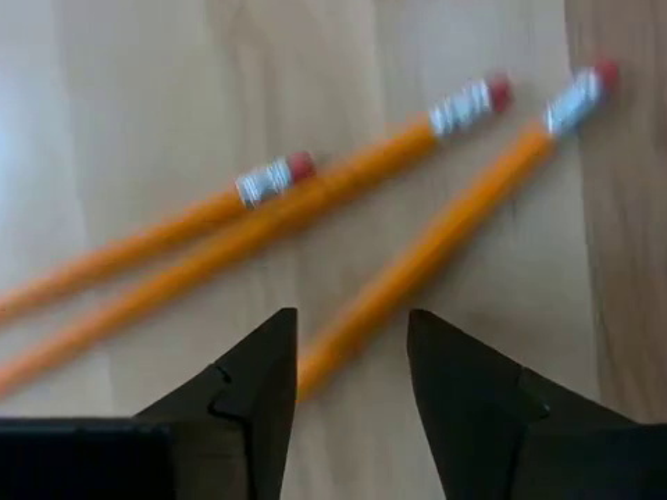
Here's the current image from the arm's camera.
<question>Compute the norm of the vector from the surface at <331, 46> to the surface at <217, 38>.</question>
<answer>1.2 inches.</answer>
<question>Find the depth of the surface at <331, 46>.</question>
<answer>4.6 inches.</answer>
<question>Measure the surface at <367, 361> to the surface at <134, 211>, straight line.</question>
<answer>3.1 inches.</answer>
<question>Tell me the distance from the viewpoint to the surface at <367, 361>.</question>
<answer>4.8 inches.</answer>
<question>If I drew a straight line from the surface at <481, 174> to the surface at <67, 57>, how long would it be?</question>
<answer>4.7 inches.</answer>
